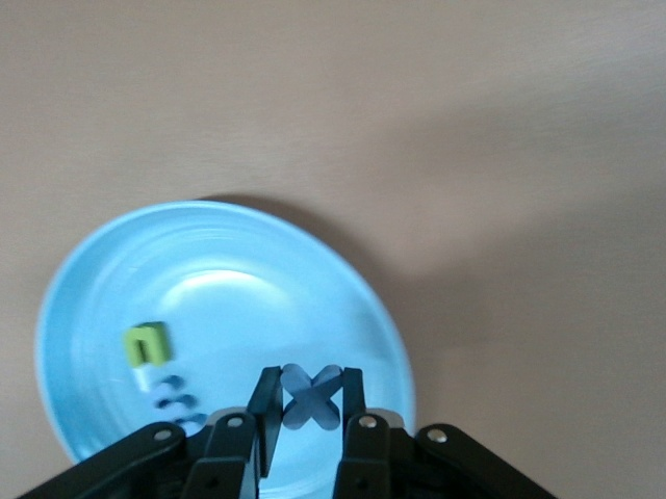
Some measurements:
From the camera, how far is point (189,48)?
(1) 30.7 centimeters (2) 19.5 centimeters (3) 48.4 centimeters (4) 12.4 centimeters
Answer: (2) 19.5 centimeters
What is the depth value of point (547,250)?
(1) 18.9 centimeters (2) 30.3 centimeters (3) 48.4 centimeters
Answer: (1) 18.9 centimeters
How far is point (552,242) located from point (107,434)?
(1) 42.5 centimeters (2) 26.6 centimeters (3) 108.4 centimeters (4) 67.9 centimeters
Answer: (2) 26.6 centimeters
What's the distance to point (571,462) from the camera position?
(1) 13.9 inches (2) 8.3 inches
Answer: (2) 8.3 inches
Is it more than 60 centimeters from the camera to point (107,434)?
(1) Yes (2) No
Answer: (2) No
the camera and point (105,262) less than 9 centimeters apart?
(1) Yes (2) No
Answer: (2) No
